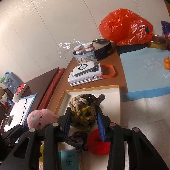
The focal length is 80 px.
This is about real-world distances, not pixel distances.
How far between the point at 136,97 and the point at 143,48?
30.1cm

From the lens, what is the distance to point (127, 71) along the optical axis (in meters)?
0.299

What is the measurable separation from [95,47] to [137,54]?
24.5cm

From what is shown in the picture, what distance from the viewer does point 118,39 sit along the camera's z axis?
1.199 ft

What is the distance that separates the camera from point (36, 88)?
0.717 m

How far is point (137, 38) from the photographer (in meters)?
0.297

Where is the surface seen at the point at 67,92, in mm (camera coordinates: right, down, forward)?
(-70, 30, 321)

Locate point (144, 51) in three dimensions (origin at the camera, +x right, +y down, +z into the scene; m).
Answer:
(0.314, -0.182, 0.310)

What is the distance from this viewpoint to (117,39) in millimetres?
371

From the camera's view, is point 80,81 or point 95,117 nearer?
point 95,117

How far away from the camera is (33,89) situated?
733mm

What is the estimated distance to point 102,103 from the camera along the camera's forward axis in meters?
0.245

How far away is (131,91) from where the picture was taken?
230 mm

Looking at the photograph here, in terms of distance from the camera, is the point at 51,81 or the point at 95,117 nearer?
the point at 95,117

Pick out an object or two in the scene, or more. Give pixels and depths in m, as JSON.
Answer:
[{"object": "red yarn ball", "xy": [97, 143], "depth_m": 0.129}, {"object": "pink plush toy", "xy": [41, 117], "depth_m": 0.135}]

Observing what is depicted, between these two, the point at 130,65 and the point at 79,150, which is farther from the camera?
the point at 130,65

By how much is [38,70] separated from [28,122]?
1002mm

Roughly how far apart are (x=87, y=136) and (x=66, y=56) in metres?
0.731
